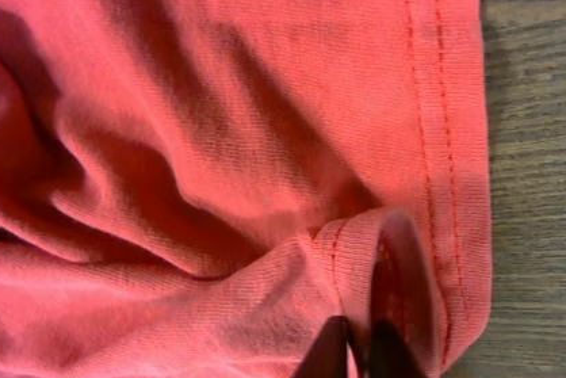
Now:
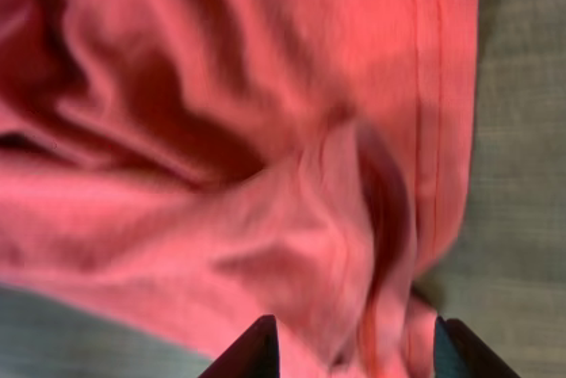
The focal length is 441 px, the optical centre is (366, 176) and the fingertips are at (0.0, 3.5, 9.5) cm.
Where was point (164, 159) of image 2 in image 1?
[159, 251]
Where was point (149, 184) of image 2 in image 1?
[144, 277]
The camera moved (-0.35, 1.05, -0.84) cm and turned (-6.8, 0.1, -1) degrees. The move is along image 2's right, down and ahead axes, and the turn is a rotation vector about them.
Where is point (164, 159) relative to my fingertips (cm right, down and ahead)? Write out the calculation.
In image 1: (159, 251)
Lens distortion: small
With the camera's turn undone = (159, 251) rotated by (6.8, -0.1, 1) degrees = (160, 194)
Parallax in y = 194 - 159 = 35 px
Pixels from centre = 194 - 176 = 18 px
Depth = (focal length * move down - pixels from centre * move ahead) / parallax = (441 * 1.05 - 18 * (-0.84)) / 35 = (463.05 - (-15.12)) / 35 = 478.17 / 35 = 13.7 cm
Right of the camera = (x - centre x) * depth / focal length = (164 - 366) * 13.7 / 441 = -6.3 cm
Down from the camera = (y - centre y) * depth / focal length = (159 - 176) * 13.7 / 441 = -0.5 cm
Offset = (right, down, depth) - fingertips = (-6.3, -0.5, 13.7) - (0.0, 3.5, 9.5) = (-6.3, -4.0, 4.2) cm
If I closed now, would that point be between the fingertips? no
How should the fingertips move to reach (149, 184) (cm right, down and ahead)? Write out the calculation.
In image 1: (144, 277)
Lens distortion: small
With the camera's turn undone = (144, 277) rotated by (6.8, -0.1, 1) degrees = (146, 219)
Parallax in y = 219 - 184 = 35 px
Pixels from centre = 219 - 176 = 43 px
Depth = (focal length * move down - pixels from centre * move ahead) / parallax = (441 * 1.05 - 43 * (-0.84)) / 35 = (463.05 - (-36.12)) / 35 = 499.17 / 35 = 14.3 cm
Right of the camera = (x - centre x) * depth / focal length = (149 - 366) * 14.3 / 441 = -7.0 cm
Down from the camera = (y - centre y) * depth / focal length = (184 - 176) * 14.3 / 441 = 0.3 cm
Offset = (right, down, depth) - fingertips = (-7.0, 0.3, 14.3) - (0.0, 3.5, 9.5) = (-7.0, -3.2, 4.8) cm
If I closed now, would that point be between the fingertips? no
